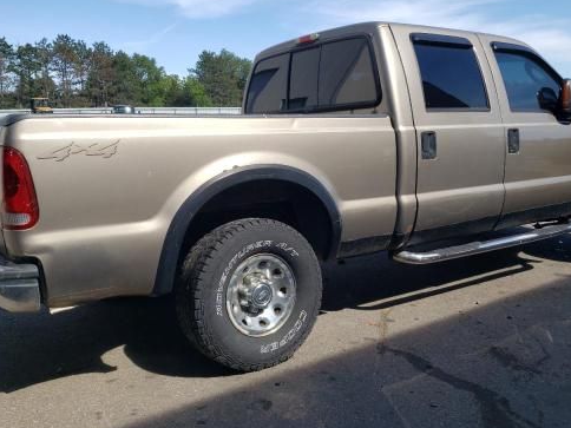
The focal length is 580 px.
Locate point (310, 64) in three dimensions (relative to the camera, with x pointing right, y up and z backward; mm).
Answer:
(199, 1176, -4509)

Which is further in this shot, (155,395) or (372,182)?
(372,182)

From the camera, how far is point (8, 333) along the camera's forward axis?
404cm

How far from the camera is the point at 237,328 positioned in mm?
3228

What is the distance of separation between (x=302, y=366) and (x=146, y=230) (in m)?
1.23

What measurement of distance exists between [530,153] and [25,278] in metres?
3.72

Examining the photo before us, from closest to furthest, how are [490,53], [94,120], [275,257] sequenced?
[94,120] → [275,257] → [490,53]

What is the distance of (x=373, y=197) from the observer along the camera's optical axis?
3.69m

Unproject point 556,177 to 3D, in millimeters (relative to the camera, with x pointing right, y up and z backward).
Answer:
(2275, 308, -4785)

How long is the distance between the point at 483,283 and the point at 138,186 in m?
3.31

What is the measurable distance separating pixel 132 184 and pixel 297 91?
215 cm

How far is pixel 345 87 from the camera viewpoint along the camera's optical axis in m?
4.12

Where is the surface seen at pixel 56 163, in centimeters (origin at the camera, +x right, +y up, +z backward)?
(-106, 23, -268)

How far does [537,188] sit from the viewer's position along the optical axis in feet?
15.2

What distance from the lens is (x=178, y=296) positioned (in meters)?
3.18

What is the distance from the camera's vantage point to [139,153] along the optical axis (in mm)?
2854

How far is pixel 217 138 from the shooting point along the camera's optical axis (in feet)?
10.1

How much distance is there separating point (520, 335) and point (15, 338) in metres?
3.38

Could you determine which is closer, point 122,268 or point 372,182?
point 122,268

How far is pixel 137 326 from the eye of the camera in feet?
13.7

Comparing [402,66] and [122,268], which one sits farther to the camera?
[402,66]

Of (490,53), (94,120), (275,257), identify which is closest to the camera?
(94,120)

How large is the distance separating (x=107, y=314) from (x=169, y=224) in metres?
1.78
